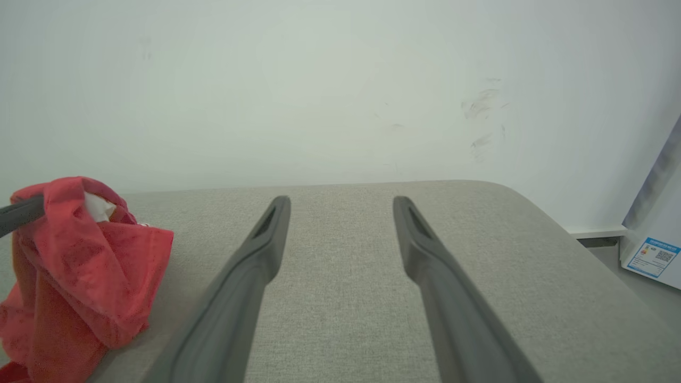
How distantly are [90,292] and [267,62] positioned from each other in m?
0.51

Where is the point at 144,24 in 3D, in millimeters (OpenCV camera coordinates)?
(-405, -341, 521)

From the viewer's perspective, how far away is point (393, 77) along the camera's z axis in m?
0.57

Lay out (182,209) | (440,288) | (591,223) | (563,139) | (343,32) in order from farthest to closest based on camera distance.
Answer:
(591,223)
(563,139)
(343,32)
(182,209)
(440,288)

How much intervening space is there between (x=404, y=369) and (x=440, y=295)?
194mm

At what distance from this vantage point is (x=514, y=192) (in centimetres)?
48.0

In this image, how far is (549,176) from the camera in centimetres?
67.7

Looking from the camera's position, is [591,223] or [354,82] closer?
[354,82]

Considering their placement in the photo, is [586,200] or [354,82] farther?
[586,200]

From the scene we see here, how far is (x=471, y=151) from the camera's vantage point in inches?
25.43

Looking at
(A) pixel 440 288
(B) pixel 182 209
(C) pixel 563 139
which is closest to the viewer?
(A) pixel 440 288

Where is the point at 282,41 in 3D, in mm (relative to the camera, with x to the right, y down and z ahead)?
(-118, -306, 538)

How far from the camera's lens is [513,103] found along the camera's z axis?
591mm

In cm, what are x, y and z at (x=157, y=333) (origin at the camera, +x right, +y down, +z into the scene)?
(-17.5, 13.9, 24.2)

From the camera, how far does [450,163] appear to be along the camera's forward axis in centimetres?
66.1

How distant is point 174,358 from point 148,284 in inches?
9.57

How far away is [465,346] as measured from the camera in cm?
5.7

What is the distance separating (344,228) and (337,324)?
14.3cm

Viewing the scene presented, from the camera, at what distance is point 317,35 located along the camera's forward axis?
1.752 ft

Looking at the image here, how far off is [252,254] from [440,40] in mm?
609

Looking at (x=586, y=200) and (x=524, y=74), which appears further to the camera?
(x=586, y=200)

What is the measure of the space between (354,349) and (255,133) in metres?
0.53

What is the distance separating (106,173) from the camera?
67.8cm
